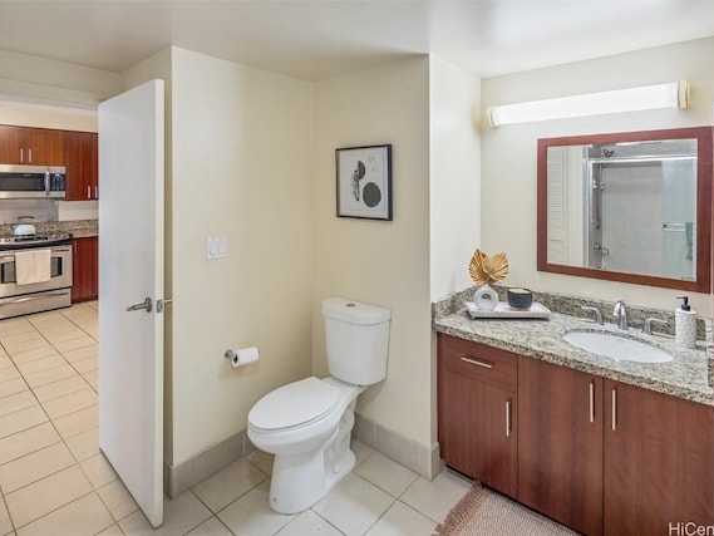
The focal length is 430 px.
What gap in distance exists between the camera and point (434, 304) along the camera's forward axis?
7.13 feet

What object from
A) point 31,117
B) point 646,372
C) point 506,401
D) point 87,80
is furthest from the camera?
point 31,117

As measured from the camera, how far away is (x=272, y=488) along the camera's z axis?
2.04m

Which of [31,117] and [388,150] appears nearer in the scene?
[388,150]

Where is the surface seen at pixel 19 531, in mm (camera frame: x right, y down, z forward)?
(-1454, 1137, 1913)

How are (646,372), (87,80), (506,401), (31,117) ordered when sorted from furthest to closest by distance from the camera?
1. (31,117)
2. (87,80)
3. (506,401)
4. (646,372)

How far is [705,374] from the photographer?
1549 millimetres

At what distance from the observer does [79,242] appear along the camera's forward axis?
5550 millimetres

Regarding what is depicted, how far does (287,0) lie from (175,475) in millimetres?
2157

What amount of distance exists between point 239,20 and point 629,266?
81.6 inches

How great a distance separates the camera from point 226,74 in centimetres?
222

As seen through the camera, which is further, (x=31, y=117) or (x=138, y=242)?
(x=31, y=117)

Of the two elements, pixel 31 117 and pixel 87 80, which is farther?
pixel 31 117

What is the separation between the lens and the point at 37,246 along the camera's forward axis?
16.6 ft

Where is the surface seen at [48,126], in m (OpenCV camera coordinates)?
(-3.65, -1.68, 5.25)

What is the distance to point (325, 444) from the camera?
2123 mm

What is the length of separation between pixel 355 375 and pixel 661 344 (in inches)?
56.4

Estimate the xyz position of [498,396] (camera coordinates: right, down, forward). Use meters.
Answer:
(0.66, 0.60, 1.99)

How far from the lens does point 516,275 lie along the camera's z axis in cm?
248

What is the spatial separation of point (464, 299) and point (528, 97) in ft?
3.79

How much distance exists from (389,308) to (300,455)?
86cm

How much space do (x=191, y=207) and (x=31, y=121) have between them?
444 centimetres

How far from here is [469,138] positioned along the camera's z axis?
7.94ft
